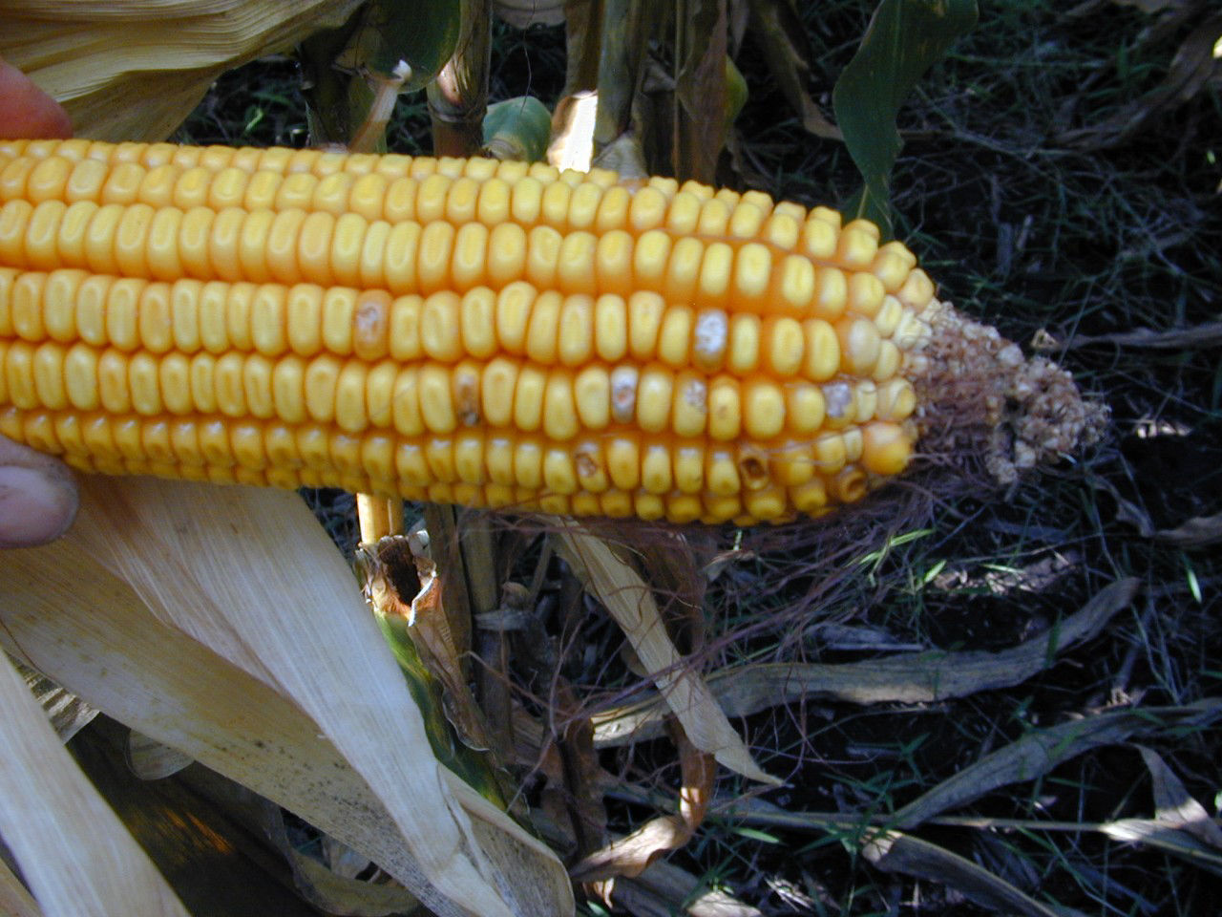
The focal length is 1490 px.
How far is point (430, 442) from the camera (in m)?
0.36
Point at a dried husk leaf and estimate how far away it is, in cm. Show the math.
Location: (876, 676)
Opposite edges: (594, 728), (1133, 596)
Span in pixels = √((1133 - 594)² + (728 - 596)²) = 555 px
Physical span ≈ 22.0 cm
Depth = focal length · physical span / span in pixels = 1490 · 22.0 / 555 = 59.1 cm
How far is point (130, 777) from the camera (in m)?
0.50
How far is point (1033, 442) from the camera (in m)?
0.35
